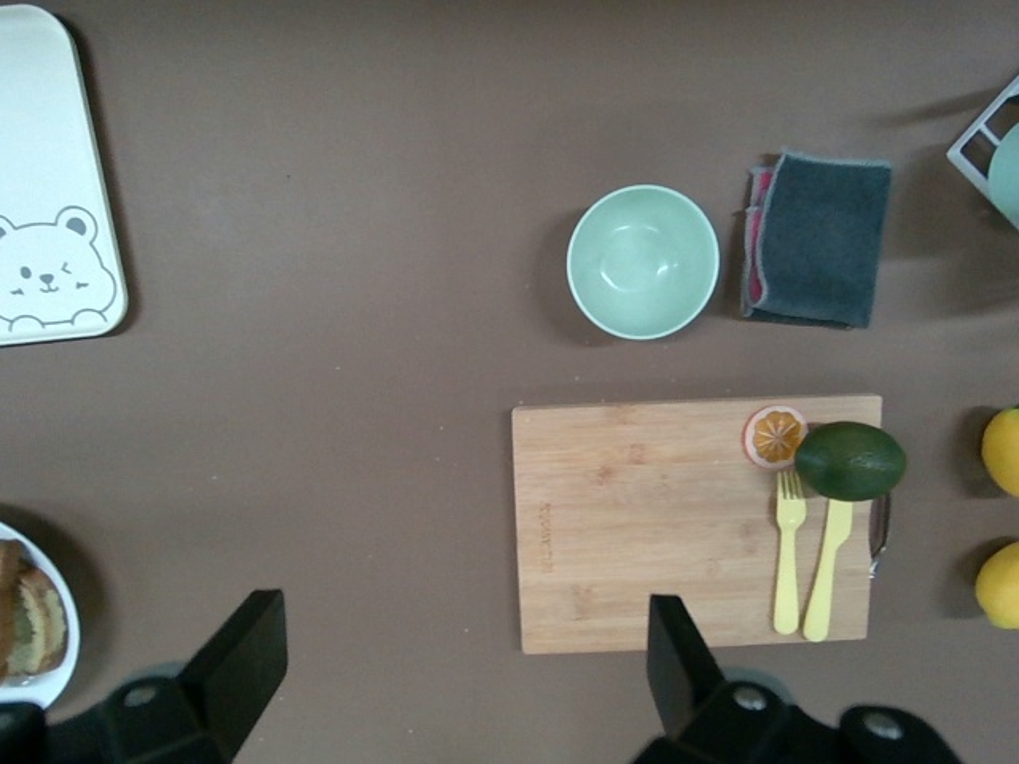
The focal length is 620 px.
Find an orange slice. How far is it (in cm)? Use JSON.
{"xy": [777, 438], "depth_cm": 54.5}
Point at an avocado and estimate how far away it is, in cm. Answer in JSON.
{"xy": [851, 460], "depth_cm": 49.3}
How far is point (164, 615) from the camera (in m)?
0.595
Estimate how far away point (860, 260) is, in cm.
52.1
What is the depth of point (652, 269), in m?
0.525
